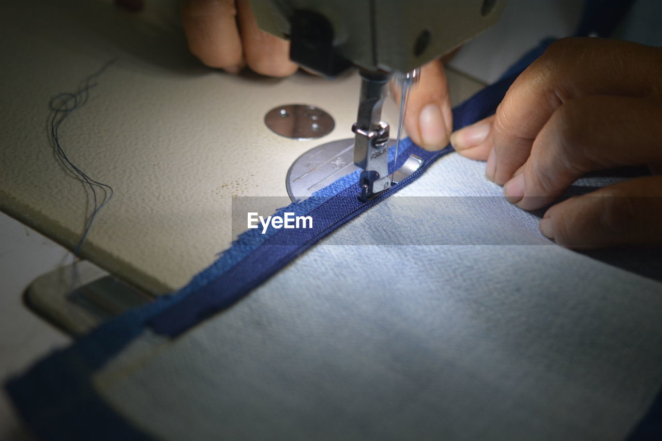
(1) Let me know the depth of the metal throat plate at [331, 168]. I need it in metres. Leave out the unit.
Solution: 0.295
(2) what is distance of the blue thread at [56, 120] to the camera
I need it in metres. Leave out the unit.
Solution: 0.315
